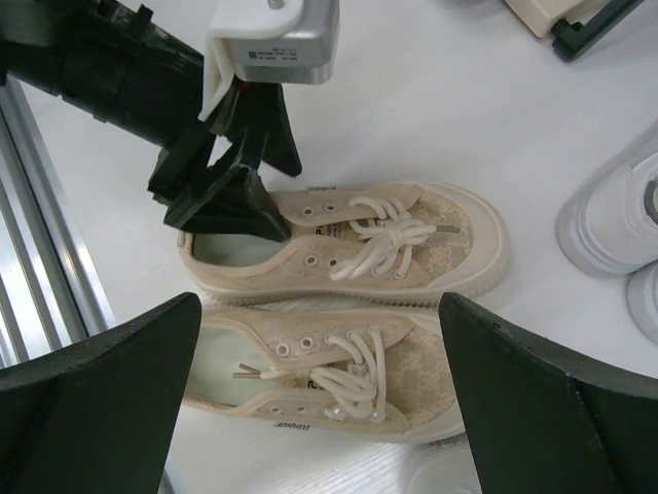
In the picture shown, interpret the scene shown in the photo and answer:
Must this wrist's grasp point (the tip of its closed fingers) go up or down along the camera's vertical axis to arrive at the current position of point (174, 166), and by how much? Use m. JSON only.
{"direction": "up", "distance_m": 0.067}

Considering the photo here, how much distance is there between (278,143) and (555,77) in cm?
26.6

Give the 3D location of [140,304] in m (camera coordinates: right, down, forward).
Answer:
(-0.164, 0.047, 0.348)

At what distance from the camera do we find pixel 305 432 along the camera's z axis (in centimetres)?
31.2

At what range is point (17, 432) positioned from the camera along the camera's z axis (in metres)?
0.06

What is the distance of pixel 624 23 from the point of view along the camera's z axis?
1.206 feet

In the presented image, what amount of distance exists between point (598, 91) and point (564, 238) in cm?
14.8

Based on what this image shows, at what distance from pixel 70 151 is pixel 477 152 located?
384 millimetres

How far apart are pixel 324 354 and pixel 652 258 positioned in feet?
0.79

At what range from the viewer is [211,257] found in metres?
0.29

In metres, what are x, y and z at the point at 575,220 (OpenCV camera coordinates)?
(0.189, -0.023, 0.307)

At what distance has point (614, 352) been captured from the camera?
0.31 meters

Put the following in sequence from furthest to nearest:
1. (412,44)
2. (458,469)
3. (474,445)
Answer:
1. (412,44)
2. (458,469)
3. (474,445)

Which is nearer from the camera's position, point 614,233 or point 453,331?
point 453,331

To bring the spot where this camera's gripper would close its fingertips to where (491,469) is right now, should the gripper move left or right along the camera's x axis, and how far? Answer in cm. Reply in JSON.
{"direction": "right", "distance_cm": 4.7}

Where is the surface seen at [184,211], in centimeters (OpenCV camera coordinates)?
(-8.5, -2.3, 23.5)

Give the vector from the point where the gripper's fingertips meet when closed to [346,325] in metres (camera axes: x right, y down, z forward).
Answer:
(0.016, 0.030, 0.121)

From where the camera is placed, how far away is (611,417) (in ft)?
0.20

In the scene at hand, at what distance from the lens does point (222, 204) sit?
0.814 feet

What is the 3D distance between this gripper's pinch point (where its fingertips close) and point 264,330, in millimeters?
119

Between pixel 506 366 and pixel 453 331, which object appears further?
pixel 453 331

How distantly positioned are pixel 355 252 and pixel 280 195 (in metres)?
0.07

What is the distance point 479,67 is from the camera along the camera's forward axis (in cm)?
37.1

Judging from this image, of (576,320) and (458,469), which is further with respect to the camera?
(576,320)

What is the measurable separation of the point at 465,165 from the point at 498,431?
28.7 centimetres

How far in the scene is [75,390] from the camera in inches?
2.98

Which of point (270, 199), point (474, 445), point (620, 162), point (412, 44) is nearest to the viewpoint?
point (474, 445)
